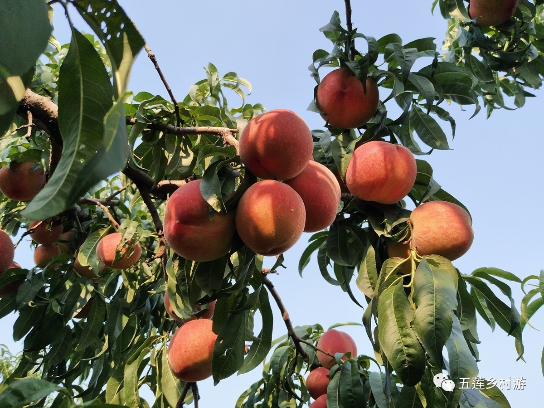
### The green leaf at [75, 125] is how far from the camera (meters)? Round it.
0.50

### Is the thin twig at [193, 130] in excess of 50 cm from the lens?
Yes.

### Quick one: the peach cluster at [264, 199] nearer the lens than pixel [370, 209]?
Yes.

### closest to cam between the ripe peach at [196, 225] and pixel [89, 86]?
pixel [89, 86]

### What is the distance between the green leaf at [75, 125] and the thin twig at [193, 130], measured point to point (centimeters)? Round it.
29

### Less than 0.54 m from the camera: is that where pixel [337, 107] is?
No.

